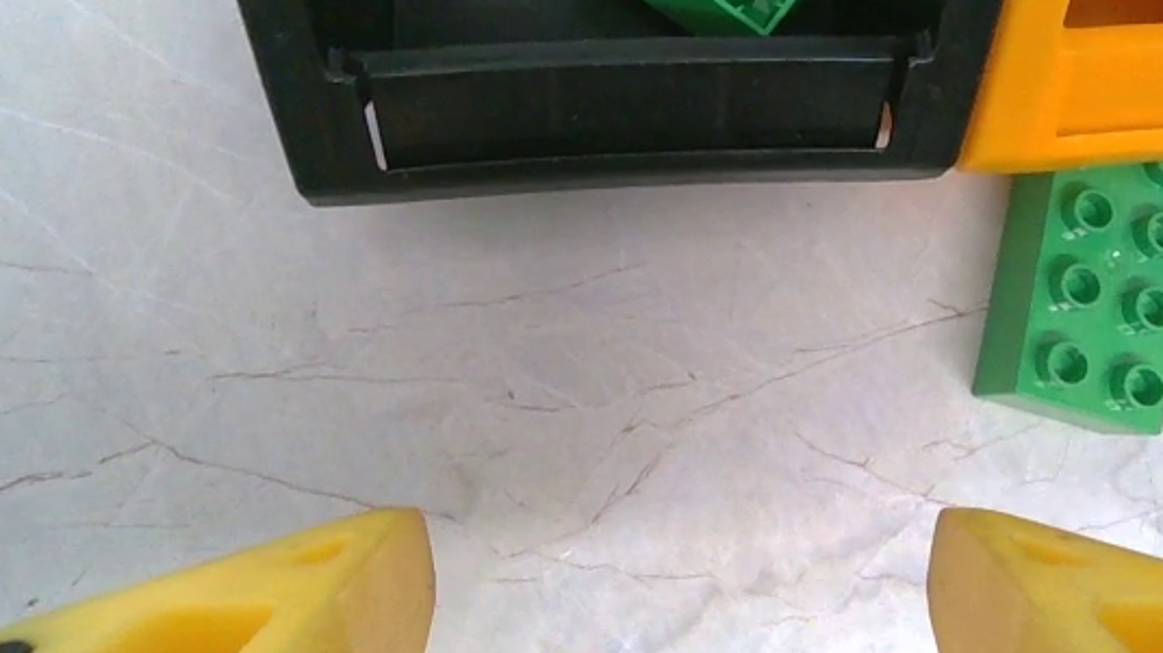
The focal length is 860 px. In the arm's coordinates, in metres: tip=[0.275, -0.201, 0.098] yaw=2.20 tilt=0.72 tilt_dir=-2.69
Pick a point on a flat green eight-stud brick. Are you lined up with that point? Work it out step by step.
Flat green eight-stud brick: at (1085, 293)
Going straight down, the gripper lands at: (620, 511)
Offset right in the picture ≈ 0.092 m
Offset up in the picture ≈ 0.041 m
Picture right, in the arm's axes = (cos(yaw), sin(yaw)) = (cos(2.20), sin(2.20)) = (-0.589, 0.808)
Picture up, in the arm's axes = (-sin(yaw), cos(yaw)) = (-0.808, -0.589)
Move = offset right × picture right + offset up × picture up = 0.092 × (-0.589, 0.808) + 0.041 × (-0.808, -0.589) = (-0.087, 0.050) m
Goal = tip + move = (0.275, -0.201) + (-0.087, 0.050) = (0.188, -0.151) m
Distance to move = √((-0.087)² + 0.050²) = 0.100 m
Lined up (within 0.02 m)? 0.100 ≥ 0.02, so no
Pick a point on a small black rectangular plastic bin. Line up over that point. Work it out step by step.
Small black rectangular plastic bin: at (625, 113)
Going straight down, the gripper lands at: (620, 511)
Offset right in the picture ≈ -0.003 m
Offset up in the picture ≈ 0.068 m
Picture right, in the arm's axes = (cos(yaw), sin(yaw)) = (cos(2.20), sin(2.20)) = (-0.589, 0.808)
Picture up, in the arm's axes = (-sin(yaw), cos(yaw)) = (-0.808, -0.589)
Move = offset right × picture right + offset up × picture up = -0.003 × (-0.589, 0.808) + 0.068 × (-0.808, -0.589) = (-0.053, -0.042) m
Goal = tip + move = (0.275, -0.201) + (-0.053, -0.042) = (0.222, -0.243) m
Distance to move = √((-0.053)² + (-0.042)²) = 0.068 m
Lined up before the move (within 0.02 m)? 0.068 ≥ 0.02, so no
